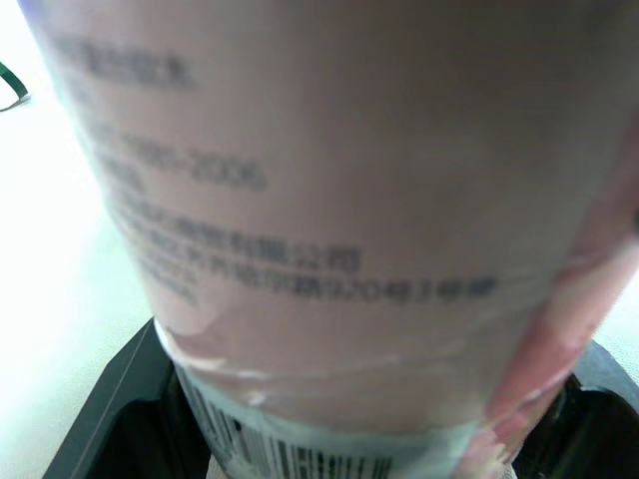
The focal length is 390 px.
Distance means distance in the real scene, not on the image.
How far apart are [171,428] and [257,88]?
5.4 cm

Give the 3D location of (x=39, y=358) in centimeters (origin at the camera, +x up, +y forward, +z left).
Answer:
(-3.0, 9.8, 7.1)

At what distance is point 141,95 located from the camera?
47 mm

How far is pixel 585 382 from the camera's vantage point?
0.198 ft

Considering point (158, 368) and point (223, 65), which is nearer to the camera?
point (223, 65)

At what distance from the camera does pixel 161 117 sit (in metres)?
0.047

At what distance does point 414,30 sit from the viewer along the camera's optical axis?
0.127 feet

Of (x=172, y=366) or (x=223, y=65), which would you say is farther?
(x=172, y=366)

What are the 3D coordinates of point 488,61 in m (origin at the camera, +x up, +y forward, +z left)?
(0.018, 0.040, -0.017)

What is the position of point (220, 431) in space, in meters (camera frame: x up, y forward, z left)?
(-0.031, 0.063, 0.016)

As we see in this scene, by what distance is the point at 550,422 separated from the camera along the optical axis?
0.212 ft

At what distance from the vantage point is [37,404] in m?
0.090

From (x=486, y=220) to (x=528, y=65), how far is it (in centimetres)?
1.7

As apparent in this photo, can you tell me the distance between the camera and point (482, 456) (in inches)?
2.44

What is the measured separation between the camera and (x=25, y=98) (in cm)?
21.4

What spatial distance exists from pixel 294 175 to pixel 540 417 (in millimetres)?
58

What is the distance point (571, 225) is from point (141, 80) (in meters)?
0.056

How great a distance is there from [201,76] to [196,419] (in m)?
0.054

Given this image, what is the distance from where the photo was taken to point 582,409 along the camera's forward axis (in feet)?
0.202

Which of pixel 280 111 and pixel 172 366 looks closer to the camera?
pixel 280 111
